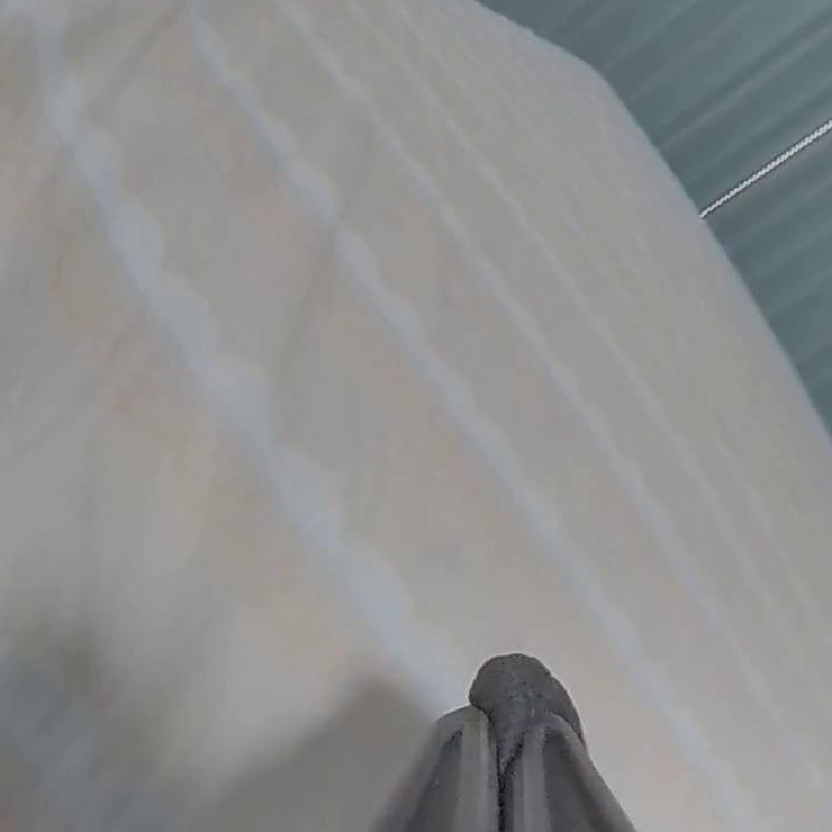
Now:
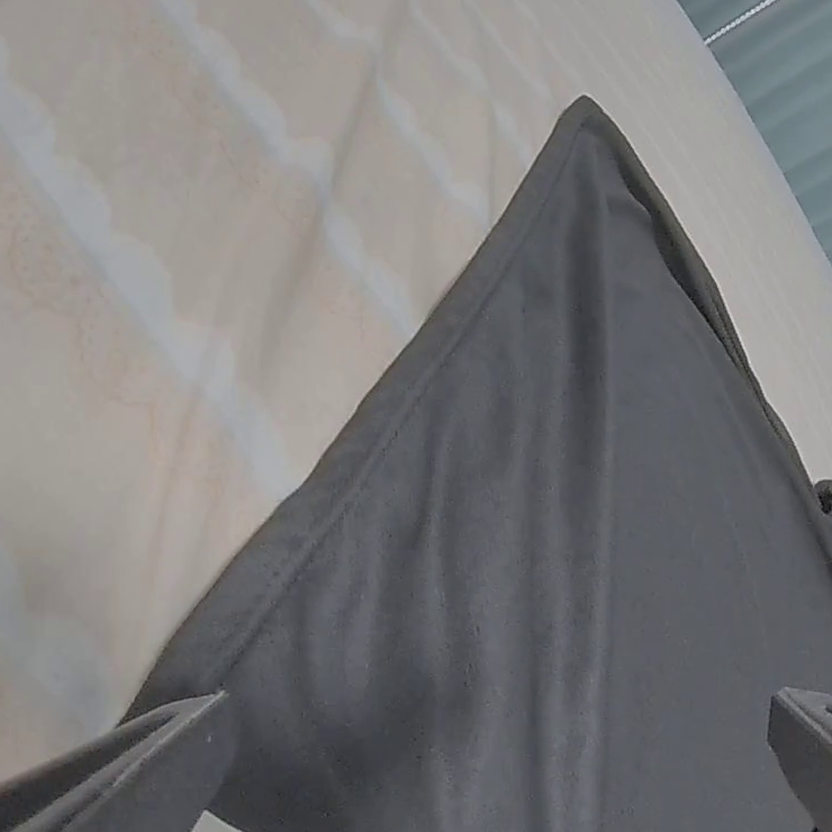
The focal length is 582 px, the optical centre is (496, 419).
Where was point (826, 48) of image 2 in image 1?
out of view
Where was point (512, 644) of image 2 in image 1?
out of view
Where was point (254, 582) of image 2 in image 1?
out of view
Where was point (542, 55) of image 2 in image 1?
[298, 283]
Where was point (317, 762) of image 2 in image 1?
out of view
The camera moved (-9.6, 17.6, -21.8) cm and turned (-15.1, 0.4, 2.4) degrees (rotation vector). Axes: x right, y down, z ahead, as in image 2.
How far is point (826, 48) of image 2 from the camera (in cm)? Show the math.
Same point in image 1: out of view, so can't triangulate
Depth by eye ~ 119.0 cm
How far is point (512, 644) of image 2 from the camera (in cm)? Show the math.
Same point in image 1: out of view, so can't triangulate
Depth by eye ~ 18.7 cm
